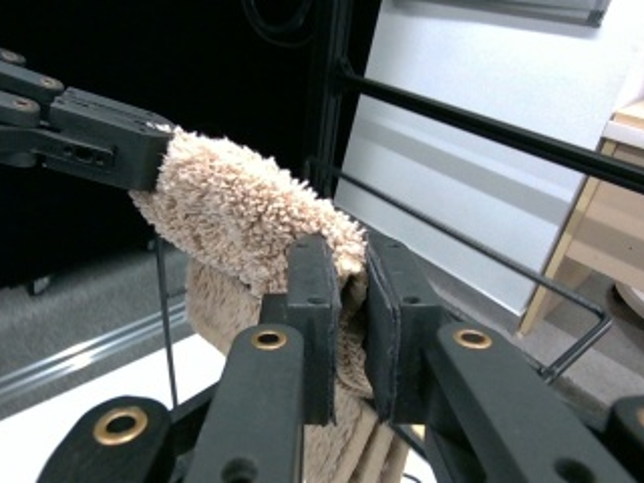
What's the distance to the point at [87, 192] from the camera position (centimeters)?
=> 131.6
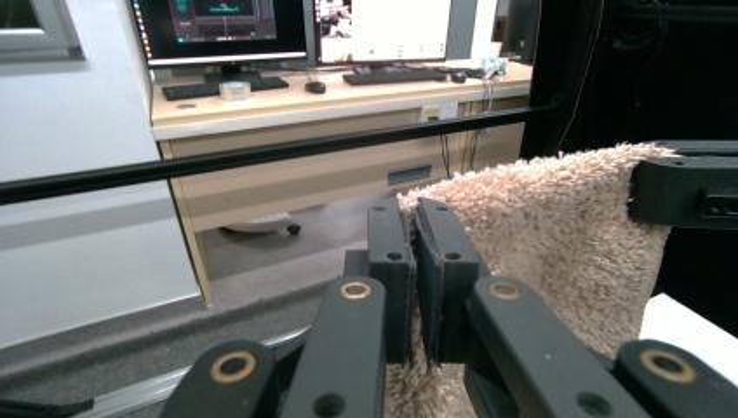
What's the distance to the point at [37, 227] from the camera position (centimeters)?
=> 108.0
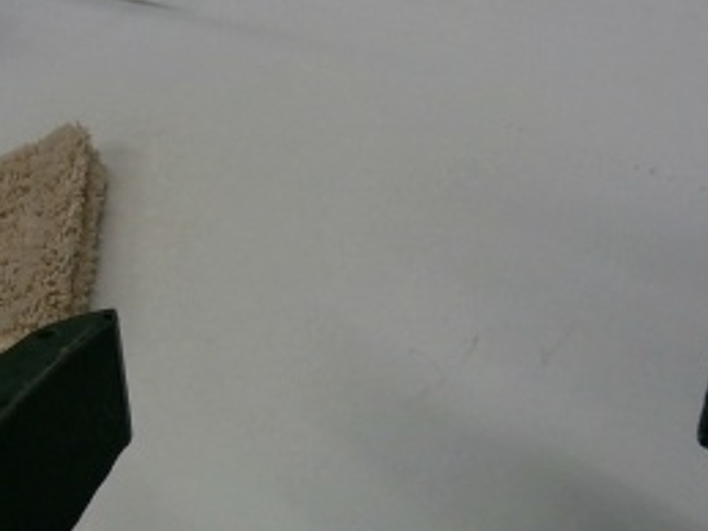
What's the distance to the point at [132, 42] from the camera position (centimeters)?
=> 33.3
